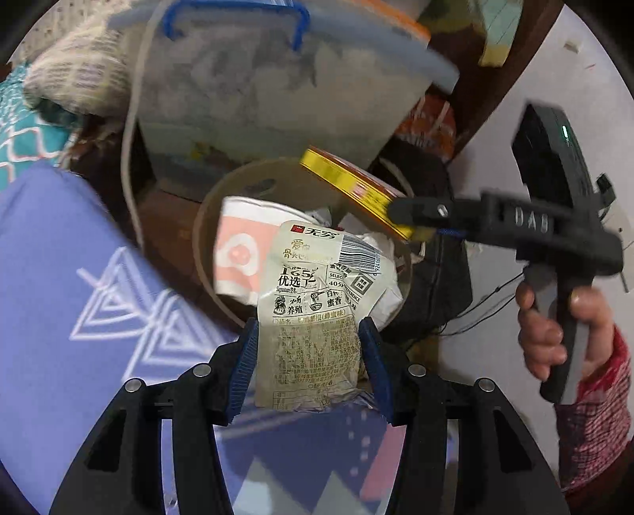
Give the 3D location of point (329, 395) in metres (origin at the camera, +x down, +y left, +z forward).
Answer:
(0.066, -0.010, 0.111)

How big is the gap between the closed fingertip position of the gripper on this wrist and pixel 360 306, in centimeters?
3.4

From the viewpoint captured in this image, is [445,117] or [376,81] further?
[445,117]

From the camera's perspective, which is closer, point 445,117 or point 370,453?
point 370,453

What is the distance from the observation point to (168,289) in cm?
14.7

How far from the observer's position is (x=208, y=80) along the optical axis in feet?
0.679

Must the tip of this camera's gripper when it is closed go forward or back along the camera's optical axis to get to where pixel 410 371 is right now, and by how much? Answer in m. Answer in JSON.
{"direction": "back", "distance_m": 0.061}

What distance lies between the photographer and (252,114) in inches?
9.83

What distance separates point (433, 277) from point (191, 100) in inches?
23.14

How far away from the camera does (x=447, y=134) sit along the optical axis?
780 millimetres

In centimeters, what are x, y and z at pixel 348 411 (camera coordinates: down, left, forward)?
(9.5, -2.5, 13.8)

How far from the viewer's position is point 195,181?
375 millimetres

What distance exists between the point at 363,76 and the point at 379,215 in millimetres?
167

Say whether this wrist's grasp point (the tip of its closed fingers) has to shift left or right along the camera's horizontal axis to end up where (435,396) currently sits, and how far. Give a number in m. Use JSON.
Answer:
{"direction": "right", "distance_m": 0.037}

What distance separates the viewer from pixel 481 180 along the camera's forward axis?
2.293ft

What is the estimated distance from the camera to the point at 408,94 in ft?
0.693

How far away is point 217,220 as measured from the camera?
0.725ft

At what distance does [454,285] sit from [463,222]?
547 millimetres

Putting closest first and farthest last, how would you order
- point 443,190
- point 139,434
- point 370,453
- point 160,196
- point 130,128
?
point 139,434
point 370,453
point 130,128
point 160,196
point 443,190

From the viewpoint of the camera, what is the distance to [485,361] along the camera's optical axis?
0.541 meters

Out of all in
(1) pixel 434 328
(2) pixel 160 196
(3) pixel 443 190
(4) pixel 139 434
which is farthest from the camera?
(3) pixel 443 190

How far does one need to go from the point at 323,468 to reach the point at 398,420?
10.6 centimetres

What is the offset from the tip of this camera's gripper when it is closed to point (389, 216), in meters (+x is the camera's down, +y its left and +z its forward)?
(-0.069, -0.054, 0.028)

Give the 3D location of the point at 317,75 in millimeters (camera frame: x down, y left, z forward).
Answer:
(-200, -7, 197)

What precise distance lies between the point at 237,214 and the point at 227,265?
0.045 m

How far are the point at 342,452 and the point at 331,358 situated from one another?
0.259 feet

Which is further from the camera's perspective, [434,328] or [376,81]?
[434,328]
